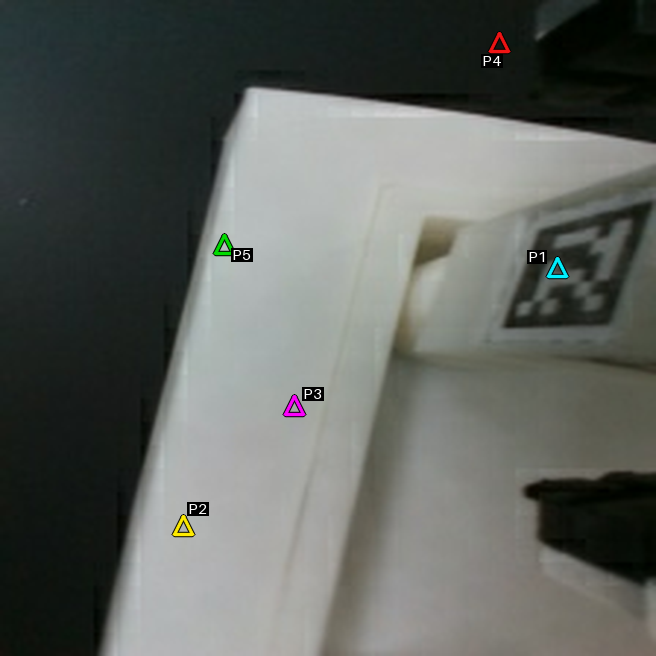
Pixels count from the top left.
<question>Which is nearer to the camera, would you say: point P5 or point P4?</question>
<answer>Point P5.</answer>
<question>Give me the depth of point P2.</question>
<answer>10cm.</answer>
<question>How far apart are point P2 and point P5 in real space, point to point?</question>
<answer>6cm.</answer>
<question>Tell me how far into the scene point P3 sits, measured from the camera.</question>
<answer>10cm.</answer>
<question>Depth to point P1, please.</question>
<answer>8cm.</answer>
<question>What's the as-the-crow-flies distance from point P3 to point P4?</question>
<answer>12cm.</answer>
